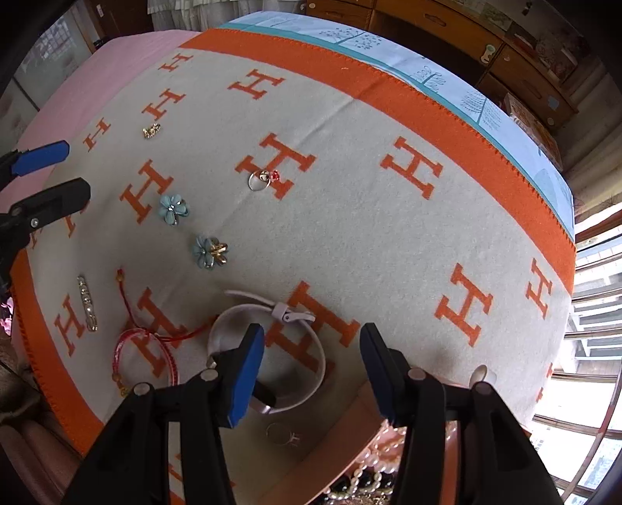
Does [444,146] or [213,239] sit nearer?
[213,239]

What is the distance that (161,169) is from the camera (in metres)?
0.157

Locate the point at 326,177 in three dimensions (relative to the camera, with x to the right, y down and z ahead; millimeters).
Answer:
(11, -63, 158)

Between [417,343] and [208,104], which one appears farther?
[208,104]

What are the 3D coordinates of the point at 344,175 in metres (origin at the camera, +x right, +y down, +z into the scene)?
(0.023, -0.066, 0.159)

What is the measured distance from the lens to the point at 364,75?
7.48 inches

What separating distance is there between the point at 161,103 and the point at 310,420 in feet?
1.061

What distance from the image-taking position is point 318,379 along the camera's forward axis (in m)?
0.128

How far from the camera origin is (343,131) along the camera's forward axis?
0.169 m

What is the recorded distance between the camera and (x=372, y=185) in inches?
6.26

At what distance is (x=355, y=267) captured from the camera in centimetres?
14.6

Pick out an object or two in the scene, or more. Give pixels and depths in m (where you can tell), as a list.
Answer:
- pink jewelry box (350, 443): 0.092 m
- small ring (282, 433)
- white watch (272, 342): 0.135 m

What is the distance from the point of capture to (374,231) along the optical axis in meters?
0.152

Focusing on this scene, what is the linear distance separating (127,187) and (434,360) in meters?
0.276

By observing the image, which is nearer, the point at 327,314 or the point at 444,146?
the point at 327,314

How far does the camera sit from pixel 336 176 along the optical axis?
15.9cm

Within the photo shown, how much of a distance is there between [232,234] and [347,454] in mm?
143

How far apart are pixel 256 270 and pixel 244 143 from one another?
0.103 m
